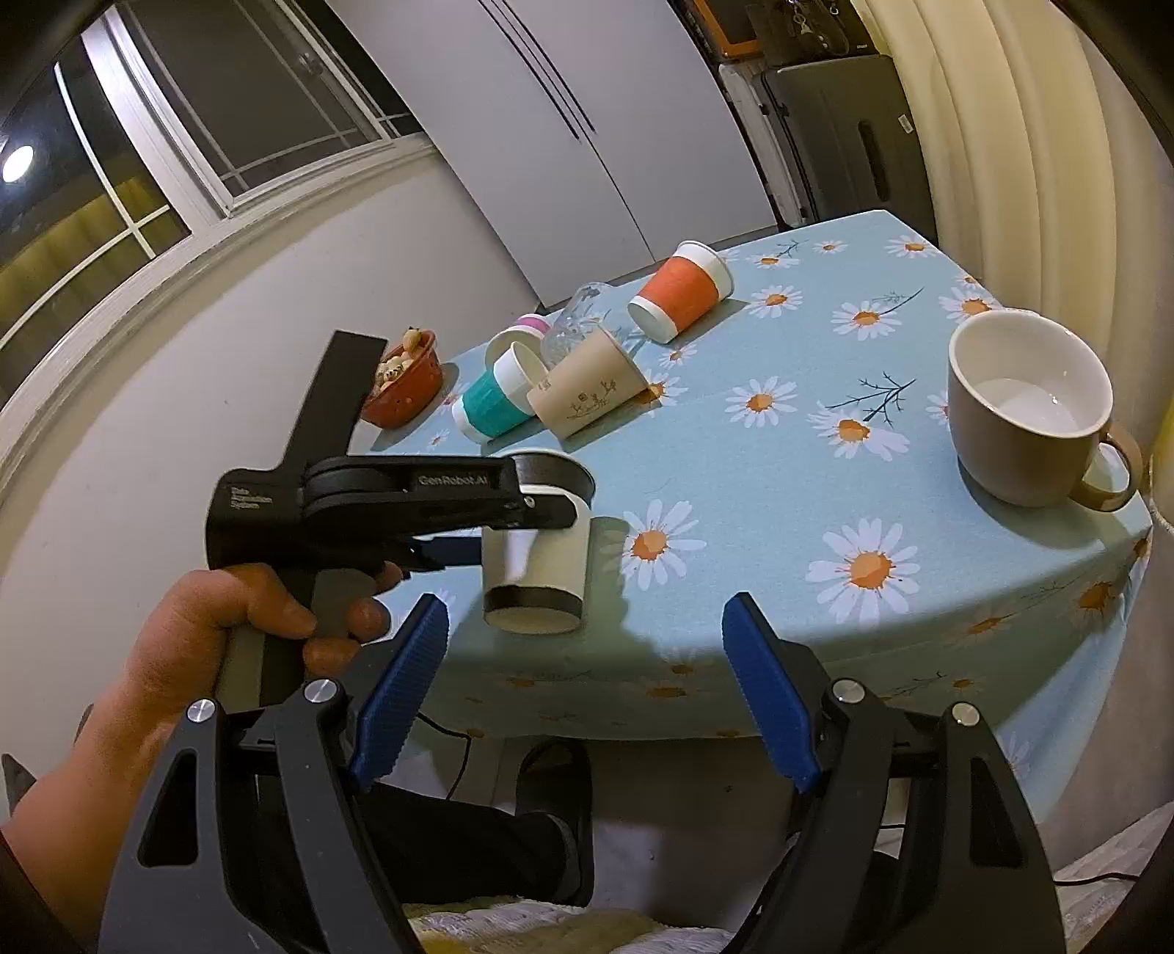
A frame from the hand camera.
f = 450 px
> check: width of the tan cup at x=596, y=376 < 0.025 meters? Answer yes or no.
no
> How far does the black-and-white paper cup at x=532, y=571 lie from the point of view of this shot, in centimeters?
about 22.2 centimeters
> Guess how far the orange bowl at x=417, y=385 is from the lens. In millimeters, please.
about 597 millimeters
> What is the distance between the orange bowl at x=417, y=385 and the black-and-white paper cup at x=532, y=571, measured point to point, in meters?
about 0.467 meters
